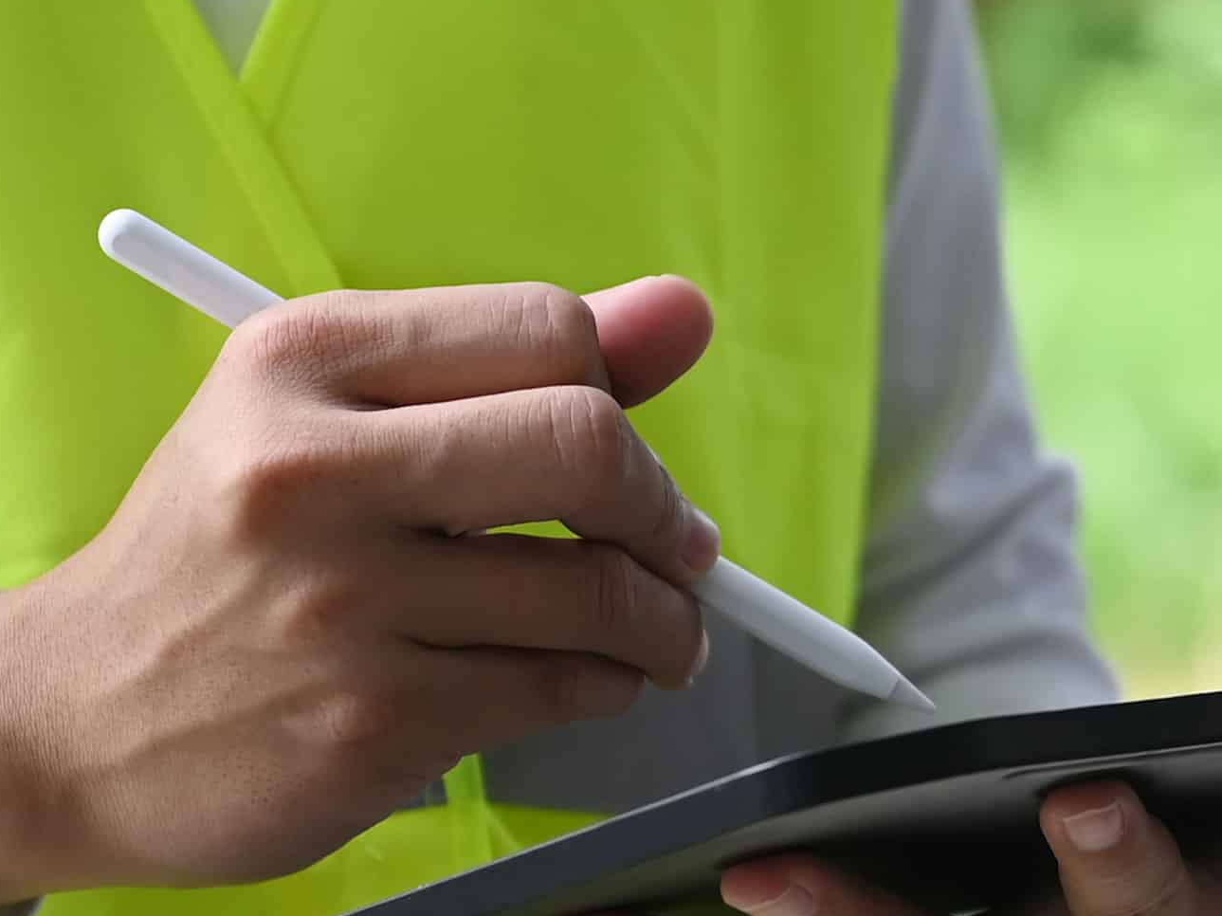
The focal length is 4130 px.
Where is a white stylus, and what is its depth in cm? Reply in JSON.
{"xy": [714, 586], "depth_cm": 71.1}
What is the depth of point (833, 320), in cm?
86.3
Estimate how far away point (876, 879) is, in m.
0.686
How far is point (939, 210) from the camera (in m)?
0.952
